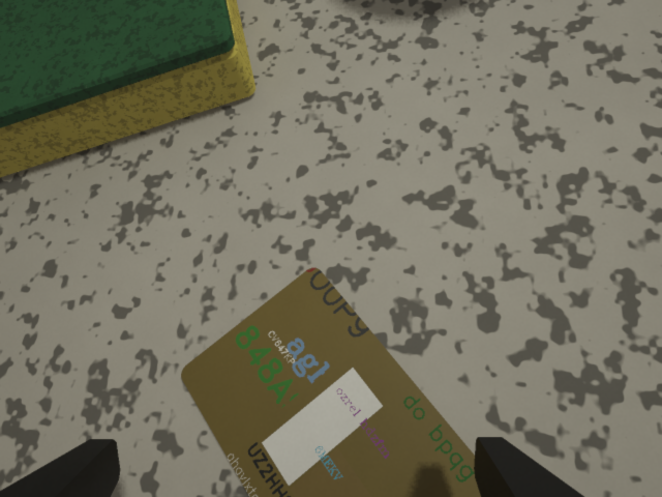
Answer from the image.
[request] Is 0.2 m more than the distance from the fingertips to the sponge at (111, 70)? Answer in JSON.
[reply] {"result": true}
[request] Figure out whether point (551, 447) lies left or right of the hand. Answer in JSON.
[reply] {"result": "right"}
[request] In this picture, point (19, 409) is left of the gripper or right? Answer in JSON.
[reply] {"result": "left"}
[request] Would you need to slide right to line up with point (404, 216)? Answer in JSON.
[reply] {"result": true}
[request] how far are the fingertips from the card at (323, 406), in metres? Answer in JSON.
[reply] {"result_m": 0.030}
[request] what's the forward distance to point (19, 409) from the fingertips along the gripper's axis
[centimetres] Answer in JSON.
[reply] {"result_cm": 4.4}
